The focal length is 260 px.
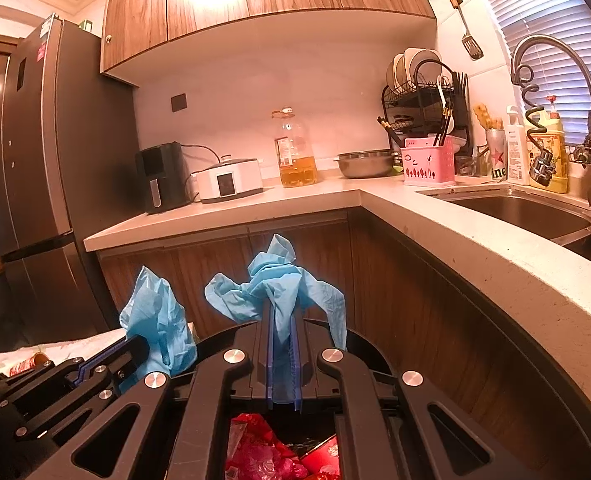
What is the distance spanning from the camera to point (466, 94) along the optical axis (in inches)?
30.55

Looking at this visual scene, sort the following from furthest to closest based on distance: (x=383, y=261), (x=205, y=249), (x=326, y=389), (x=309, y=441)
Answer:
(x=205, y=249) > (x=383, y=261) > (x=309, y=441) > (x=326, y=389)

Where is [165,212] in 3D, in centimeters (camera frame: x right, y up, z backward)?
(-52.9, 11.3, -96.0)

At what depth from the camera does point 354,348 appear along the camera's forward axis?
0.252m

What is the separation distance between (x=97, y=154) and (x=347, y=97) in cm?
122.8

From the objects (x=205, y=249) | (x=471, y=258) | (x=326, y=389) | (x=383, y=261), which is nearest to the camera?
(x=326, y=389)

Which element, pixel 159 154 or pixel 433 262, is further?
pixel 159 154

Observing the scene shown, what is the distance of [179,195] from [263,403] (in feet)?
3.809

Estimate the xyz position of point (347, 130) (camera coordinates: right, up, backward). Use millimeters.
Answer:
(270, 558, -1215)

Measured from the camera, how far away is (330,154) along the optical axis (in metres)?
1.246

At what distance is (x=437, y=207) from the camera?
388 millimetres

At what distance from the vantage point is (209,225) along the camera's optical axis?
74.1cm

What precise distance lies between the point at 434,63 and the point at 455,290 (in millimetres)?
982

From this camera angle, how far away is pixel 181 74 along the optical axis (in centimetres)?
109.2

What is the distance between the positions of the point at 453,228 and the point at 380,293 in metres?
0.493

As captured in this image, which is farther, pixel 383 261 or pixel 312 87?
pixel 312 87

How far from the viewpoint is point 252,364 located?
0.080 m

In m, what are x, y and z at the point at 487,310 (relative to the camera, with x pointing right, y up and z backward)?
(0.228, -0.082, -0.234)

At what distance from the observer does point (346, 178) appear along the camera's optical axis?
115.2cm

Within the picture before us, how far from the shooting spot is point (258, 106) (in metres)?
1.170

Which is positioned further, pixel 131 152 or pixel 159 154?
pixel 131 152

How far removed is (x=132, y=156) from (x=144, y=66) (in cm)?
48.7

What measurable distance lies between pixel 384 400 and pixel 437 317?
0.377m
